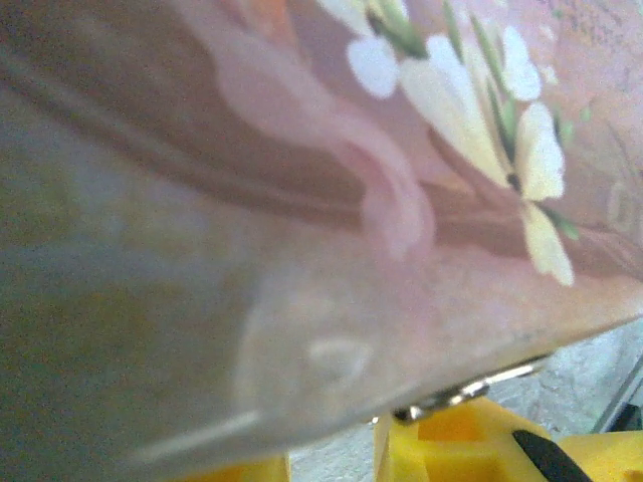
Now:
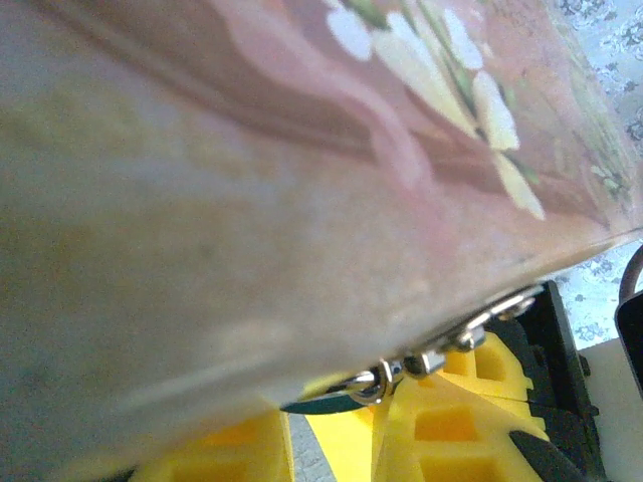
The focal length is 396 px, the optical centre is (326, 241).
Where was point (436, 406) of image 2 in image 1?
moved
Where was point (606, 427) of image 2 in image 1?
out of view
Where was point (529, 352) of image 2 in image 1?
out of view
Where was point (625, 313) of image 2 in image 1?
out of view
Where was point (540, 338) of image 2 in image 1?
out of view
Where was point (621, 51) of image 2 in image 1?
out of view
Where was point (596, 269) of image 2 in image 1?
out of view
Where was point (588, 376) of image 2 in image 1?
out of view
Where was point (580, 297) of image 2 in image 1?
out of view
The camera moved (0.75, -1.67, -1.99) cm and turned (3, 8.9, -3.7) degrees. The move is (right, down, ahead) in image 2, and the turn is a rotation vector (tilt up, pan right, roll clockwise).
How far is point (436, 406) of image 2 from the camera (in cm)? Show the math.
In image 1: it moved, so can't triangulate
Depth ≈ 7.0 cm
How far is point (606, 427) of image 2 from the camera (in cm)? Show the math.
In image 1: out of view, so can't triangulate
Depth ≈ 12.8 cm
